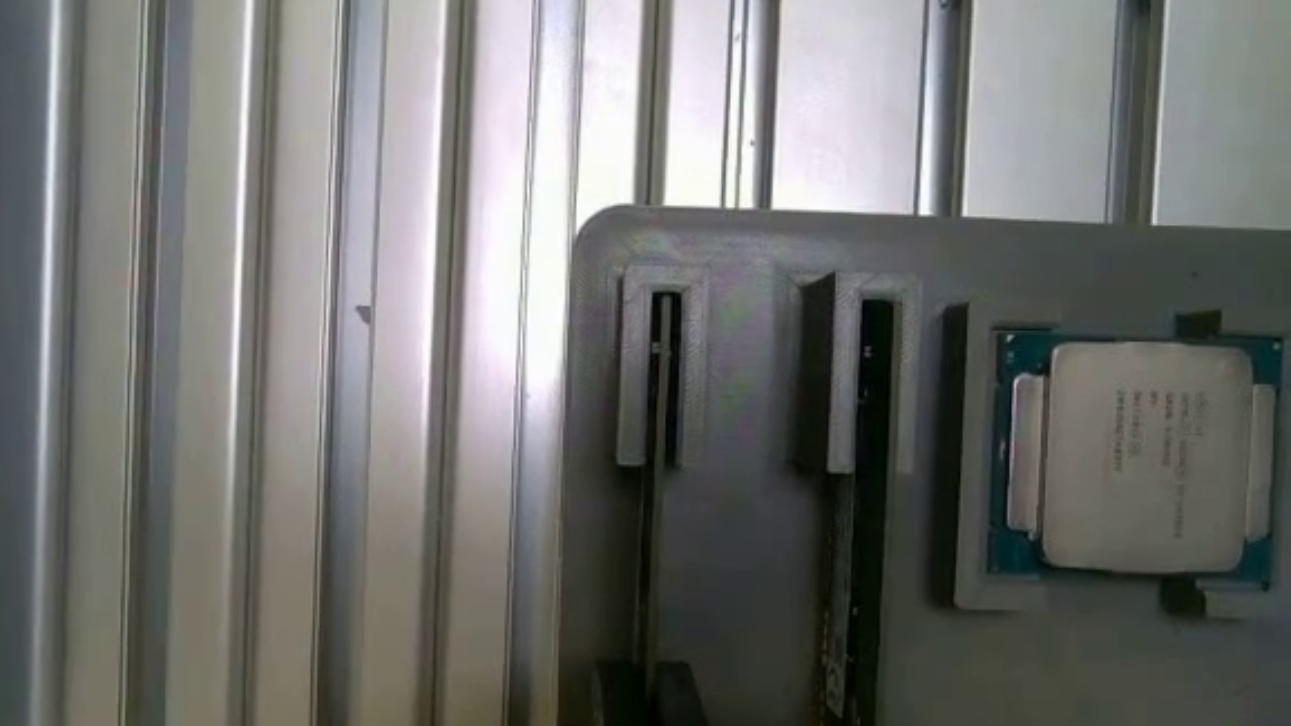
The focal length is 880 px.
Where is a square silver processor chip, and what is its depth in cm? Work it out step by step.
Location: (1149, 418)
Edges: (1140, 573), (1153, 343)
Size in the image = sqrt((1153 - 1140)^2 + (573 - 343)^2) = 230 px
Physical size ≈ 4.2 cm
Depth = focal length * physical size / size in the image = 880 * 4.2 / 230 = 16.1 cm
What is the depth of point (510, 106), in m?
0.180
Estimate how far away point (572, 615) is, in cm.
17.7
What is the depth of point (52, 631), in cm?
18.2
